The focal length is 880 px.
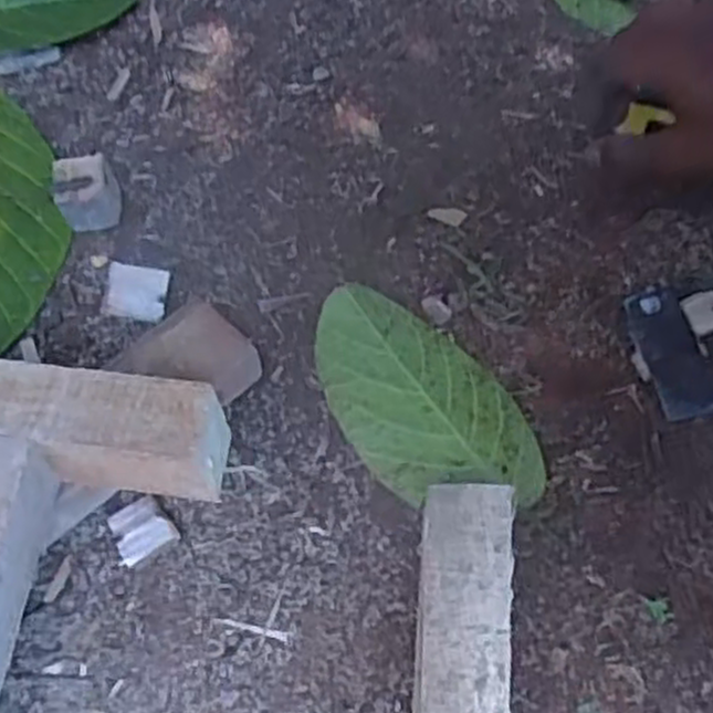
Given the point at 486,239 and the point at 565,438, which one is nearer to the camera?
the point at 565,438

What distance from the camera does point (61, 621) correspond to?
43.5cm

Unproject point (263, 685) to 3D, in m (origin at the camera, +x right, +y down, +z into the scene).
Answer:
(-0.045, 0.161, 0.425)

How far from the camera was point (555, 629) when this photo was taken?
1.463 ft

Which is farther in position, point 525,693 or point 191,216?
point 191,216

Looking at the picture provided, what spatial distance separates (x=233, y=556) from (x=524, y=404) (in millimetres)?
184

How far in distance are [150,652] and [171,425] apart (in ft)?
0.428

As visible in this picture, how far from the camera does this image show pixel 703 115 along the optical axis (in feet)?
1.535

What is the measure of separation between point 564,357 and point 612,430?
0.052 m

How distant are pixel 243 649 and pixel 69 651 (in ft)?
0.287

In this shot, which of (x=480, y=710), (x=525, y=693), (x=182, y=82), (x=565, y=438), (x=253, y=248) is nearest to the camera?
(x=480, y=710)

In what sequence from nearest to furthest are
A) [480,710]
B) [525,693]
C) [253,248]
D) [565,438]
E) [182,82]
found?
1. [480,710]
2. [525,693]
3. [565,438]
4. [253,248]
5. [182,82]

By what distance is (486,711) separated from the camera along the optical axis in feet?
1.210

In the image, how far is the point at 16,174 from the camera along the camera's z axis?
1.835 ft

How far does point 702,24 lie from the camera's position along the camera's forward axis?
47.1cm

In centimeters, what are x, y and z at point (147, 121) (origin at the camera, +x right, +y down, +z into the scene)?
(-14.5, -16.3, 60.5)

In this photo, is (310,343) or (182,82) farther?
(182,82)

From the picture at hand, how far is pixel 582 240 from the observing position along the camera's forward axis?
567mm

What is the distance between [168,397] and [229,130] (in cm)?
27.8

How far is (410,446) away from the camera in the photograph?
1.588 ft

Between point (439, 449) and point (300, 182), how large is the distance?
20.9 cm

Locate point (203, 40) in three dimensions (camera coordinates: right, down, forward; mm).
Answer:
(-111, -230, 641)

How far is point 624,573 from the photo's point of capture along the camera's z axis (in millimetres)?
462
